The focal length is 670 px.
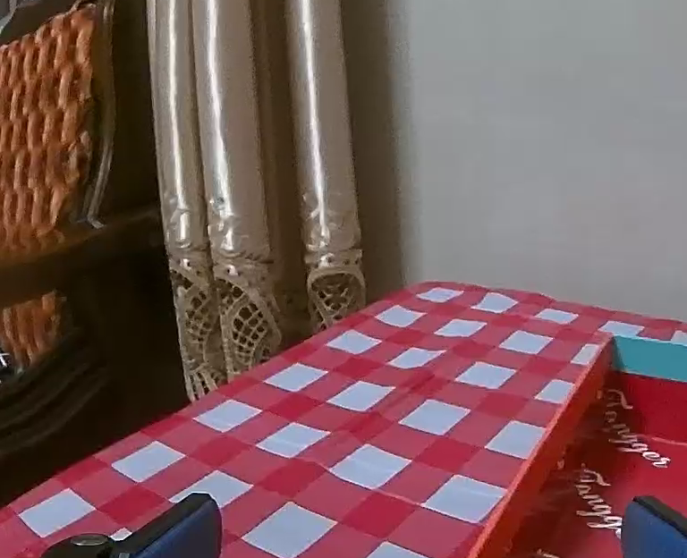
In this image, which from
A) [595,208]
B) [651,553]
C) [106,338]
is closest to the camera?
[651,553]

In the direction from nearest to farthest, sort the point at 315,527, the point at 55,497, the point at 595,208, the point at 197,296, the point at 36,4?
the point at 315,527 < the point at 55,497 < the point at 595,208 < the point at 197,296 < the point at 36,4

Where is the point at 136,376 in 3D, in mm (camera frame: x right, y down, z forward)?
(-246, 110, 760)

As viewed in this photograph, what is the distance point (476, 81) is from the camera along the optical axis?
0.602 metres

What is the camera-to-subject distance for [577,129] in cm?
55.0

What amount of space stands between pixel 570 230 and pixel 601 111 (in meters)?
0.113

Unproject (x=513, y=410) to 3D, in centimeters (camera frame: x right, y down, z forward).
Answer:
(9.9, 7.6, 37.6)

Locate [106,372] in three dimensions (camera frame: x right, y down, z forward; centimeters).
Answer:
(-28.0, 10.4, 74.5)

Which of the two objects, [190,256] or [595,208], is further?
[190,256]

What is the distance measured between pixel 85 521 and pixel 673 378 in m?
0.308

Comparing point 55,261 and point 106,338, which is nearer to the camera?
point 55,261

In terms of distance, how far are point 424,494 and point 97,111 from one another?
625 mm

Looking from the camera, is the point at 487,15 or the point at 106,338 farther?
the point at 106,338

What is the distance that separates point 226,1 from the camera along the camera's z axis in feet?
1.896

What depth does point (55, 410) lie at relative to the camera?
702 mm

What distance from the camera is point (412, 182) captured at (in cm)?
67.3

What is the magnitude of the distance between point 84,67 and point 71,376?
1.197ft

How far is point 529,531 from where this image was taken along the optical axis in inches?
9.93

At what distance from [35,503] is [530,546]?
0.830 ft

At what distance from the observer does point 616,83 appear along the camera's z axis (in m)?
0.518

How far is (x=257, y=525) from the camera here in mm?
293

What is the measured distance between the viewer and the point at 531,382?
0.408 m

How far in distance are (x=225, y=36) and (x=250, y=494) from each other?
1.409 ft
